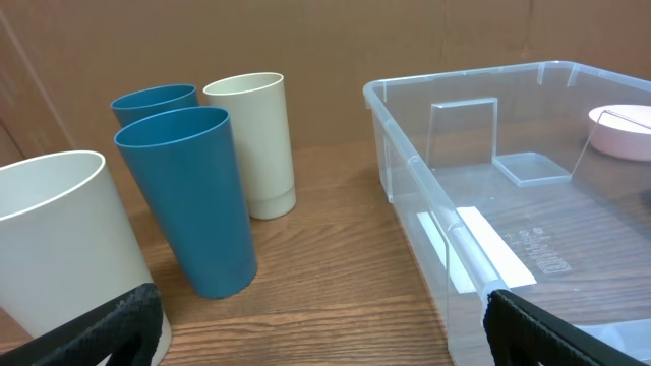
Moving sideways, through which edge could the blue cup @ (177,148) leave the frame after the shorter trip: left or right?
left
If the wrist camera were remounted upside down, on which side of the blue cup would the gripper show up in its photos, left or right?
left
